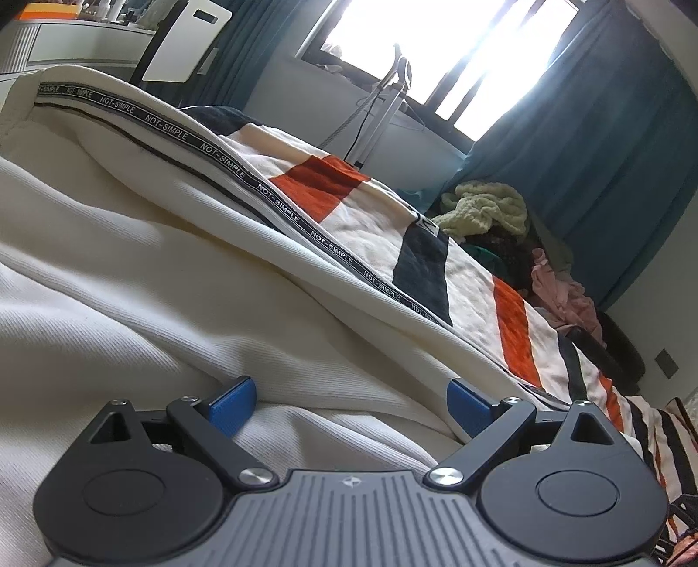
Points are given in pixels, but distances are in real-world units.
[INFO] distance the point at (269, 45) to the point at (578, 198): 6.1 feet.
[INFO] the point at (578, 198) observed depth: 4.7 feet.
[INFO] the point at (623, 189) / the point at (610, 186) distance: 0.4 feet.
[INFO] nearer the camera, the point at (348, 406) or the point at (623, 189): The point at (348, 406).
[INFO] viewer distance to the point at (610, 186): 4.5 feet.
